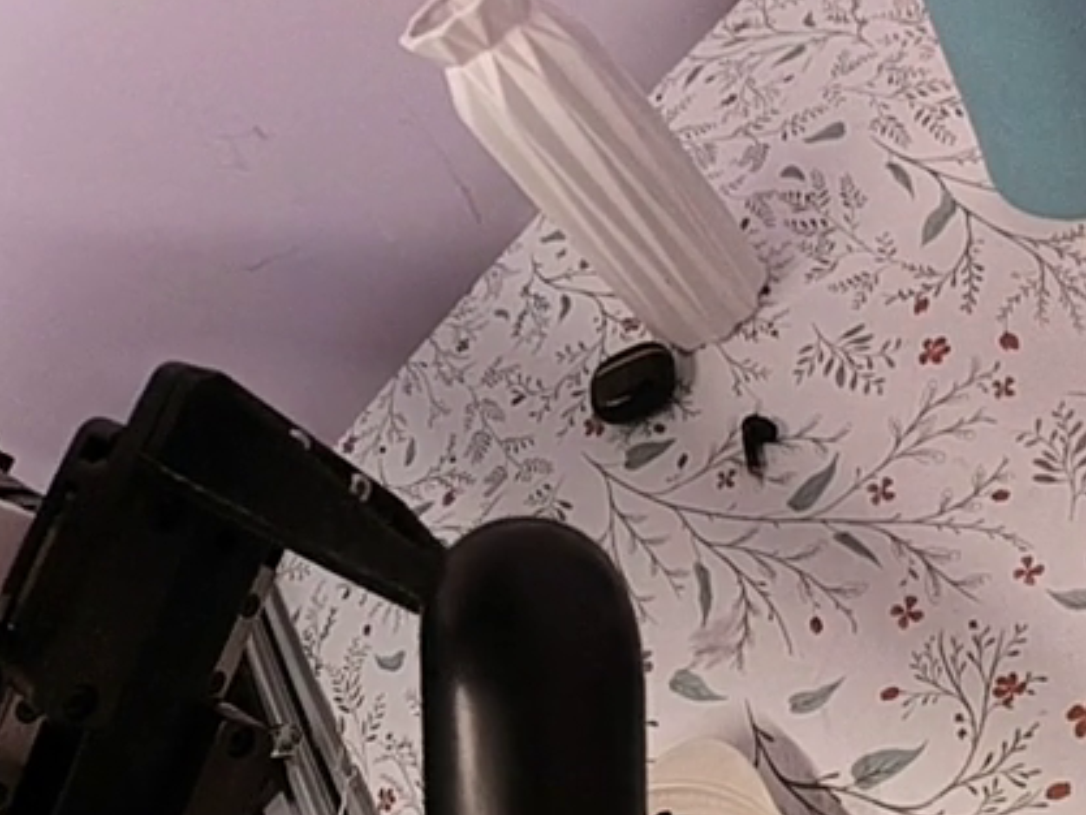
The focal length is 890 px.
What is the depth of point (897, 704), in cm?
32.5
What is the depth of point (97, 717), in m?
0.146
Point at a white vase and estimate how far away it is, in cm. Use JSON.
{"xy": [550, 105], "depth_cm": 39.4}
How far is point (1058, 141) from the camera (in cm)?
34.9
